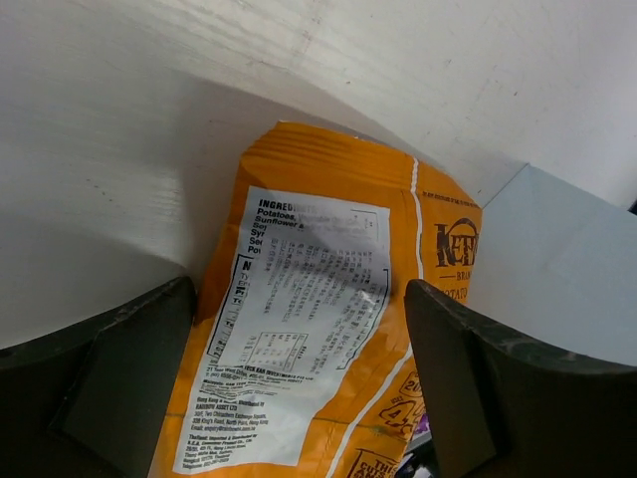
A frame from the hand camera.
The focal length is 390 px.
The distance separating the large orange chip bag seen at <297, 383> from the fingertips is 5.1 cm.
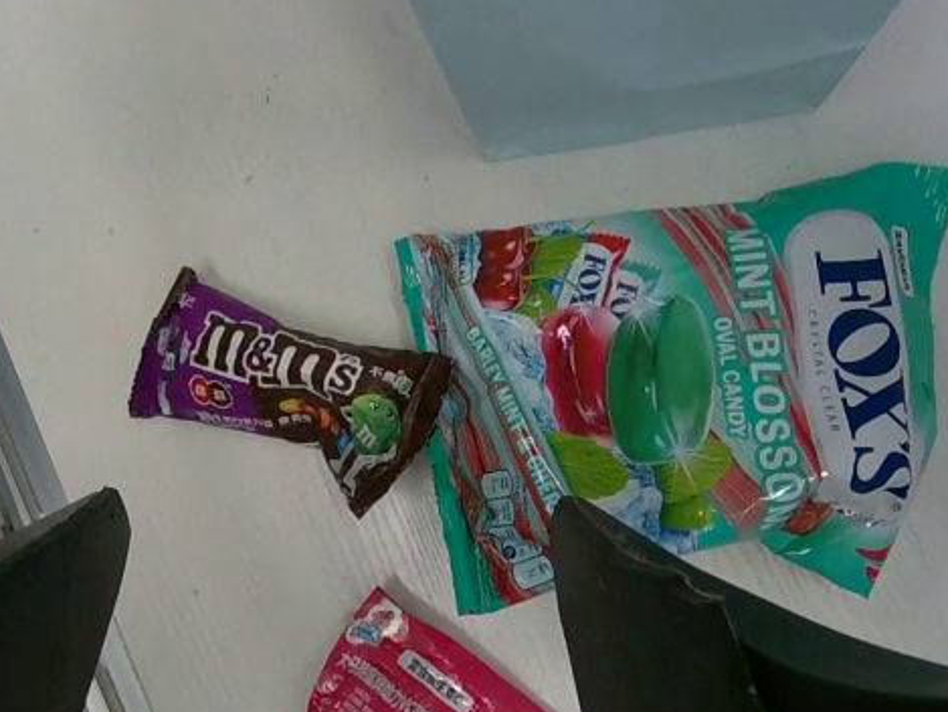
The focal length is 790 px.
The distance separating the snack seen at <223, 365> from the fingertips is 15.2 cm.
